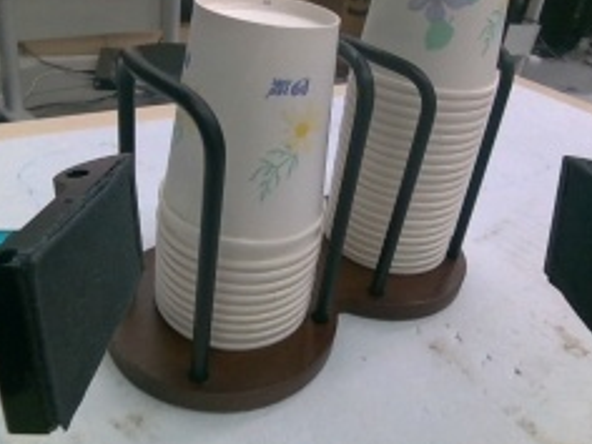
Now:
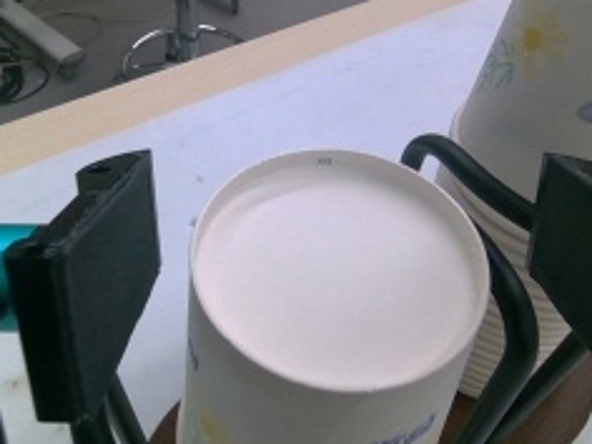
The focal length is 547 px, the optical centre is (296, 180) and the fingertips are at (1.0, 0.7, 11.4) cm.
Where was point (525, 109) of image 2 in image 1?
[385, 11]
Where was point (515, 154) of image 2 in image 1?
[388, 41]
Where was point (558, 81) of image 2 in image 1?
out of view
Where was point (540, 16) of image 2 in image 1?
out of view
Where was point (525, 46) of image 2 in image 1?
out of view
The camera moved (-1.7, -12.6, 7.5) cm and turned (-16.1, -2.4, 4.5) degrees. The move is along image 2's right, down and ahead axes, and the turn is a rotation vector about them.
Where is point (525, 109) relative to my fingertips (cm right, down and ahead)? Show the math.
Same point in image 1: (385, 11)
Lens distortion: small
Corrected for the turn = (385, 11) rotated by (16.1, 2.4, -4.5) degrees = (401, -190)
Shift in y = -190 − 109 = -299 px
Pixels from centre = -190 − 180 = -370 px
Depth = (focal length × move down − pixels from centre × move ahead) ÷ shift = (547 × (-12.6) − (-370) × 7.5) ÷ (-299) = (-6892.2 − (-2775)) ÷ (-299) = -4117.2 ÷ (-299) = 13.8 cm
Right of the camera = (x − centre x) × depth ÷ focal length = (525 − 296) × 13.8 ÷ 547 = 5.8 cm
Down from the camera = (y − centre y) × depth ÷ focal length = (109 − 180) × 13.8 ÷ 547 = -1.8 cm
From the fingertips = (right, down, depth) − fingertips = (5.8, -1.8, 13.8) − (1.0, 0.7, 11.4) = (4.8, -2.5, 2.4) cm
Between the fingers? no
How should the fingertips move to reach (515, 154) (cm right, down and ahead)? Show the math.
Same point in image 1: (388, 41)
Lens distortion: small
Corrected for the turn = (388, 41) rotated by (16.1, 2.4, -4.5) degrees = (406, -151)
Shift in y = -151 − 154 = -305 px
Pixels from centre = -151 − 180 = -331 px
Depth = (focal length × move down − pixels from centre × move ahead) ÷ shift = (547 × (-12.6) − (-331) × 7.5) ÷ (-305) = (-6892.2 − (-2482.5)) ÷ (-305) = -4409.7 ÷ (-305) = 14.5 cm
Right of the camera = (x − centre x) × depth ÷ focal length = (515 − 296) × 14.5 ÷ 547 = 5.8 cm
Down from the camera = (y − centre y) × depth ÷ focal length = (154 − 180) × 14.5 ÷ 547 = -0.7 cm
From the fingertips = (right, down, depth) − fingertips = (5.8, -0.7, 14.5) − (1.0, 0.7, 11.4) = (4.8, -1.4, 3.1) cm
Between the fingers? no
